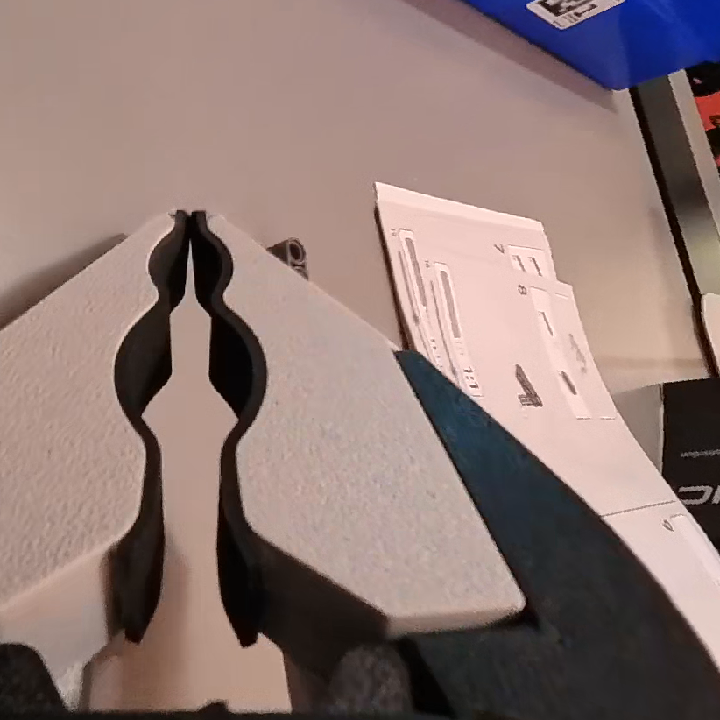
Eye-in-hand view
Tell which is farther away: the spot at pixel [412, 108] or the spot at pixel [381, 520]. spot at pixel [412, 108]
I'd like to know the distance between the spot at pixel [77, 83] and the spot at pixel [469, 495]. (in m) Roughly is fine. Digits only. 0.12
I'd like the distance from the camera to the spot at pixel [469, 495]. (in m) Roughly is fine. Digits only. 0.08
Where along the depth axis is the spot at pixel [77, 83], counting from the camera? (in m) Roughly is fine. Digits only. 0.15
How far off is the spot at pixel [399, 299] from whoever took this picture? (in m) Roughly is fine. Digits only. 0.23
